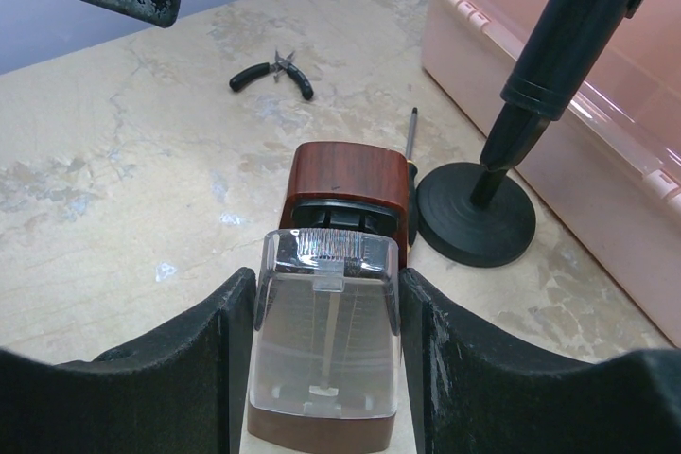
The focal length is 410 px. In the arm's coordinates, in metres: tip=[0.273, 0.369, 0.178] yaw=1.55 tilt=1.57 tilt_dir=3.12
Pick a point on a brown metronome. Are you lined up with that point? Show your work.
Brown metronome: at (326, 349)
Spot straight below the gripper: (328, 275)
Gap right in the picture ≈ 0.000 m
Gap up in the picture ≈ -0.033 m
Picture right, in the arm's axes = (cos(yaw), sin(yaw)) = (cos(1.55), sin(1.55)) = (0.021, 1.000)
Picture up, in the arm's axes = (-sin(yaw), cos(yaw)) = (-1.000, 0.021)
Move = gap right × picture right + gap up × picture up = 0.000 × (0.021, 1.000) + (-0.033) × (-1.000, 0.021) = (0.033, -0.001) m
Goal = tip + move = (0.273, 0.369) + (0.033, -0.001) = (0.306, 0.368) m
Length of the move = √(0.033² + (-0.001)²) = 0.033 m
Lined up (within 0.02 m)? 0.033 ≥ 0.02, so no
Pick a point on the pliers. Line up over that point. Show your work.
Pliers: at (259, 70)
Spot straight below the gripper: (328, 275)
Gap right in the picture ≈ -0.074 m
Gap up in the picture ≈ 0.356 m
Picture right, in the arm's axes = (cos(yaw), sin(yaw)) = (cos(1.55), sin(1.55)) = (0.021, 1.000)
Picture up, in the arm's axes = (-sin(yaw), cos(yaw)) = (-1.000, 0.021)
Move = gap right × picture right + gap up × picture up = -0.074 × (0.021, 1.000) + 0.356 × (-1.000, 0.021) = (-0.358, -0.067) m
Goal = tip + move = (0.273, 0.369) + (-0.358, -0.067) = (-0.085, 0.302) m
Length of the move = √((-0.358)² + (-0.067)²) = 0.364 m
Already lined up (within 0.02 m)? 0.364 ≥ 0.02, so no
